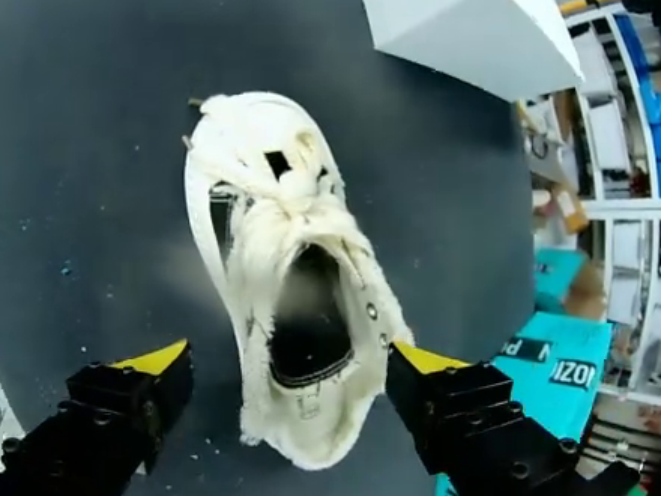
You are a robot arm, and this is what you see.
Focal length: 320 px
estimated depth of the spot at (194, 2): 17.1 cm
3D distance between the spot at (326, 12) and the spot at (320, 432): 35.7 cm
larger camera distance the spot at (377, 486) or the spot at (89, 244): the spot at (377, 486)
the spot at (326, 12) camera distance: 23.2 cm
the spot at (448, 139) depth estimate: 32.0 cm
